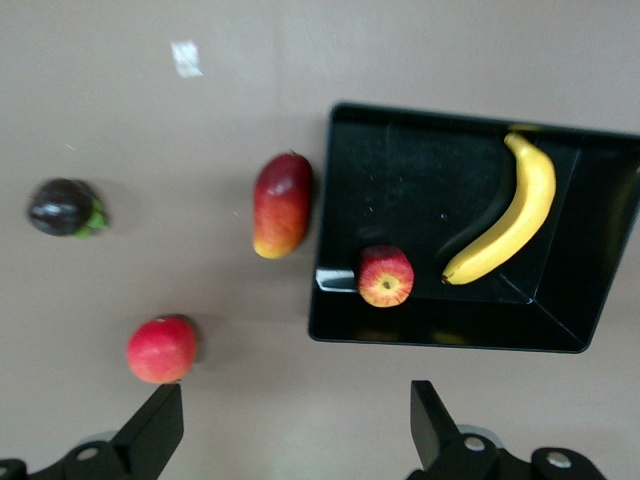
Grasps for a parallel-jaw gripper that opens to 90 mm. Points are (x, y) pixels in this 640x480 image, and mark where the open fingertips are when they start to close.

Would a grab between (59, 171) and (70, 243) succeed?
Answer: Yes

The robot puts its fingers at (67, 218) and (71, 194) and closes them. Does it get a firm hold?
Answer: No

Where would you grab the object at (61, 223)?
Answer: [[65, 240], [73, 171]]

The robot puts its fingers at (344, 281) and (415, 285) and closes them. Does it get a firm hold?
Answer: Yes

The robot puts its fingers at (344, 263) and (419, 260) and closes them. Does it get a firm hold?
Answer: Yes

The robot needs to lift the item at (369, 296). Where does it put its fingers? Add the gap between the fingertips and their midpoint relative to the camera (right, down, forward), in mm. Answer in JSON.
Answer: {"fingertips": [[348, 275], [415, 273]], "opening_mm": 80, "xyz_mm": [70, 36, 462]}

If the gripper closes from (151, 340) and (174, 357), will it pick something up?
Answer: No

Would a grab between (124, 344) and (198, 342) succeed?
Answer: Yes

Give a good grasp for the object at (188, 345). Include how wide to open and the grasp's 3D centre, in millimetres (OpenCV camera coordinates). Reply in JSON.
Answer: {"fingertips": [[129, 331], [197, 363]], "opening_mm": 90, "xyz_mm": [-196, 127, 474]}

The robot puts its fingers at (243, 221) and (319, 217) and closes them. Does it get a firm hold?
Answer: No

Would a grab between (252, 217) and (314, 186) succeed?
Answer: No

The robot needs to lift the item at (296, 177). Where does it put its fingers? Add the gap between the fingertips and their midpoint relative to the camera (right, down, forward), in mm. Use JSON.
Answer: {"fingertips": [[245, 204], [318, 207]], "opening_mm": 81, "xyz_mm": [-45, -43, 432]}

